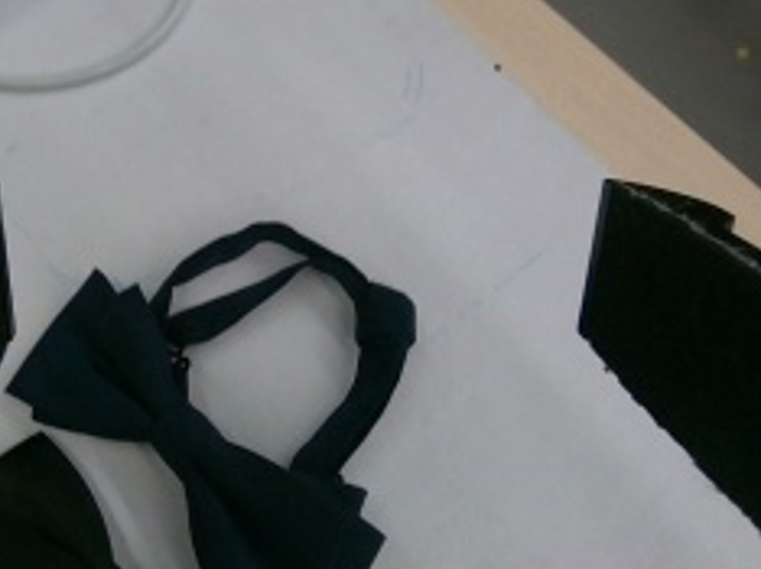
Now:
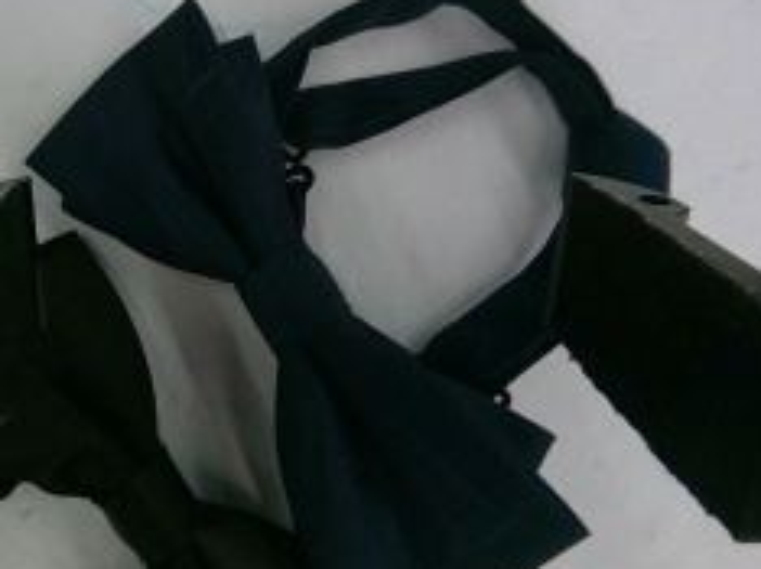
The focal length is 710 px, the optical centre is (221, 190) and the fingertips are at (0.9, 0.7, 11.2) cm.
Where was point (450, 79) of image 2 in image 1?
[269, 285]
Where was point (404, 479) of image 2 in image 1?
[273, 537]
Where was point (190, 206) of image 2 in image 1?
[112, 394]
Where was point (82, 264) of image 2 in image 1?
[51, 453]
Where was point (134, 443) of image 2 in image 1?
[94, 567]
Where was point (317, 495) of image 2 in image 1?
[223, 568]
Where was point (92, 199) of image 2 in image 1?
[52, 406]
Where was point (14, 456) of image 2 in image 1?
out of view
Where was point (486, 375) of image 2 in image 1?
[325, 466]
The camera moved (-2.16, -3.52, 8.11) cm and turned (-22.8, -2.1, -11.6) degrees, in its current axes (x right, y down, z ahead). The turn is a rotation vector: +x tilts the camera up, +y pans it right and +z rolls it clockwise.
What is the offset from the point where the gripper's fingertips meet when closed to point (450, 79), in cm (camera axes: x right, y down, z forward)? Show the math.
Match in image 1: (269, 285)
Lens distortion: small
Without the rotation = (269, 285) rotated by (22.8, 2.1, 11.6) degrees = (306, 10)
Disparity in x = 306 - 450 = -144 px
Pixels from centre = 306 - 221 = 85 px
Depth = (focal length * move right - pixels from centre * move ahead) / disparity = (710 * (-2.16) - 85 * 8.11) / (-144) = (-1533.6 - 689.35) / (-144) = -2222.95 / (-144) = 15.4 cm
Right of the camera = (x - centre x) * depth / focal length = (450 - 221) * 15.4 / 710 = 5.0 cm
Down from the camera = (y - centre y) * depth / focal length = (79 - 190) * 15.4 / 710 = -2.4 cm
From the fingertips = (right, down, depth) - fingertips = (5.0, -2.4, 15.4) - (0.9, 0.7, 11.2) = (4.1, -3.1, 4.2) cm
Between the fingers? no
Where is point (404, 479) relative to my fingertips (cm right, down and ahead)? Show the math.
Match in image 1: (273, 537)
Lens distortion: small
Without the rotation = (273, 537) rotated by (22.8, 2.1, 11.6) degrees = (256, 238)
Disparity in y = 238 - 479 = -241 px
Pixels from centre = 238 - 190 = 48 px
Depth = (focal length * move down - pixels from centre * move ahead) / disparity = (710 * (-3.52) - 48 * 8.11) / (-241) = (-2499.2 - 389.28) / (-241) = -2888.48 / (-241) = 12.0 cm
Right of the camera = (x - centre x) * depth / focal length = (404 - 221) * 12.0 / 710 = 3.1 cm
Down from the camera = (y - centre y) * depth / focal length = (479 - 190) * 12.0 / 710 = 4.9 cm
From the fingertips = (right, down, depth) - fingertips = (3.1, 4.9, 12.0) - (0.9, 0.7, 11.2) = (2.2, 4.2, 0.8) cm
Between the fingers? no
